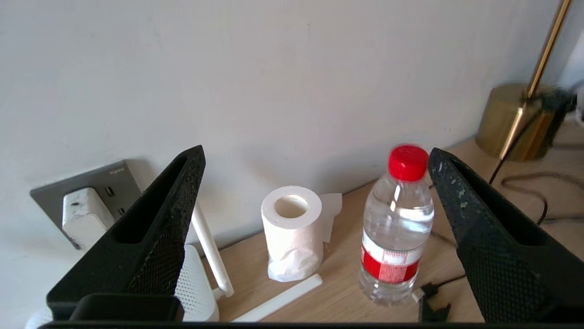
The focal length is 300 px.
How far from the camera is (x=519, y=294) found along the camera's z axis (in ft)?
0.238

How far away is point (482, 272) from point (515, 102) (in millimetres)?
561

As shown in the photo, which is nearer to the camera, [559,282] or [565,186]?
[559,282]

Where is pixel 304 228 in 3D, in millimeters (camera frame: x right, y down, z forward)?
(13, 71, 349)

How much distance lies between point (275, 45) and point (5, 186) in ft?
1.029

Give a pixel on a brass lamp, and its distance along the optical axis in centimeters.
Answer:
(510,121), 52.8 centimeters

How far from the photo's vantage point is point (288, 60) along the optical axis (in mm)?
366

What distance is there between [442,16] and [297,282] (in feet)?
1.459

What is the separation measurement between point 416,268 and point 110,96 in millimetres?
367

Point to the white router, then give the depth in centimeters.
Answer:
(193, 283), 38.6 centimeters

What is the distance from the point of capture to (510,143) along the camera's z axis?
1.790 ft

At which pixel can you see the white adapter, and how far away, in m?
[84,217], 0.295 m

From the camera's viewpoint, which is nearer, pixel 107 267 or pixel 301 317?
pixel 107 267

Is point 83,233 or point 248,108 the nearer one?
point 83,233

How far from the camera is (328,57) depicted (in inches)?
15.39

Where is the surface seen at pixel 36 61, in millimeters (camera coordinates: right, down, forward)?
(-224, -93, 257)

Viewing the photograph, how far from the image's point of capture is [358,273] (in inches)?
15.60

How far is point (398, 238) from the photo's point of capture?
286 millimetres

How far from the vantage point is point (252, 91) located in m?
0.363

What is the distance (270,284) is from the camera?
15.68 inches

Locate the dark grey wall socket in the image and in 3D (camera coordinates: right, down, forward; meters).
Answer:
(107, 180), at (-0.208, 0.015, 0.331)
